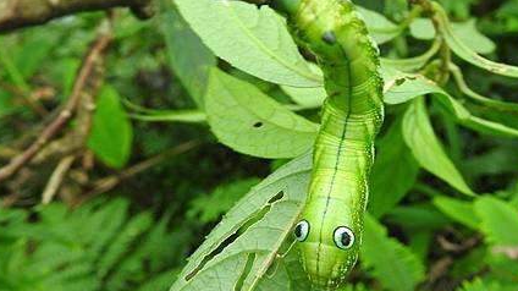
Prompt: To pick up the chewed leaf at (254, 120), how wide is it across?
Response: 0.013m.

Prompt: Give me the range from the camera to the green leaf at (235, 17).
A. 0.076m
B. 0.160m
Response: B

